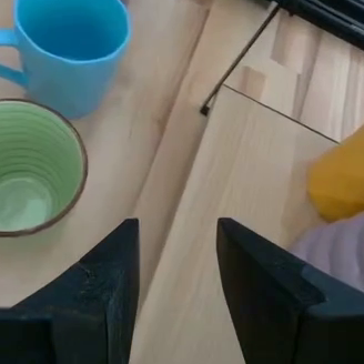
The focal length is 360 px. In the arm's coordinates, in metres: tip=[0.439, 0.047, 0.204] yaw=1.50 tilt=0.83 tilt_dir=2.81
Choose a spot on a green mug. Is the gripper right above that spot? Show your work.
Green mug: at (7, 167)
Spot straight below the gripper: (90, 297)
Gap right in the image: about -0.077 m
Gap up in the image: about 0.090 m
Image right, in the arm's axes = (cos(yaw), sin(yaw)) = (cos(1.50), sin(1.50)) = (0.071, 0.997)
Image up, in the arm's axes = (-sin(yaw), cos(yaw)) = (-0.997, 0.071)
Move = gap right * image right + gap up * image up = -0.077 * (0.071, 0.997) + 0.090 * (-0.997, 0.071) = (-0.095, -0.070) m
Goal = tip + move = (0.439, 0.047) + (-0.095, -0.070) = (0.344, -0.023) m
Distance to move = sqrt((-0.095)^2 + (-0.070)^2) = 0.118 m
Lined up (within 0.02 m)? 0.118 >= 0.02, so no
